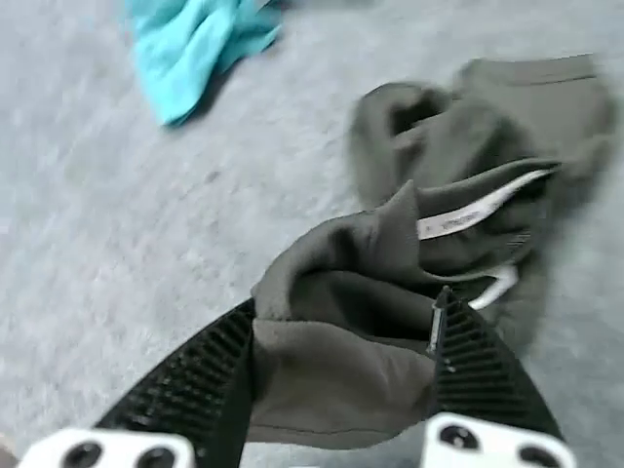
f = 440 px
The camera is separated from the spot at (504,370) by 3.7 in.
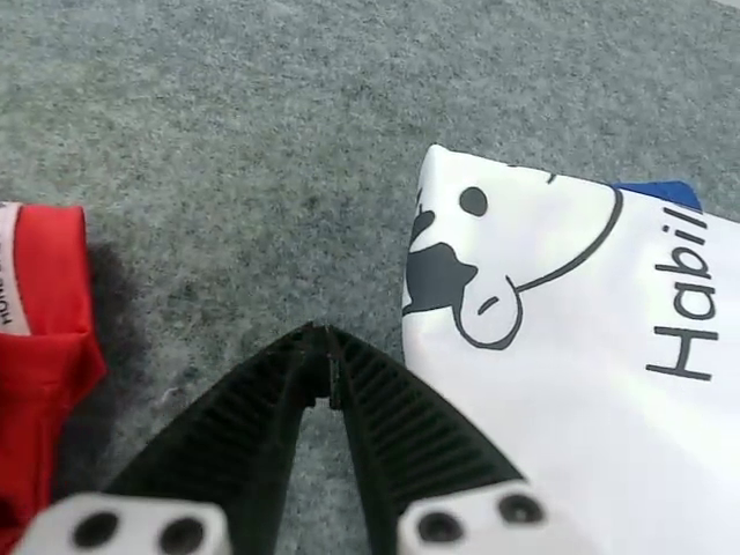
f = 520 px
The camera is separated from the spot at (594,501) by 5.7 in.
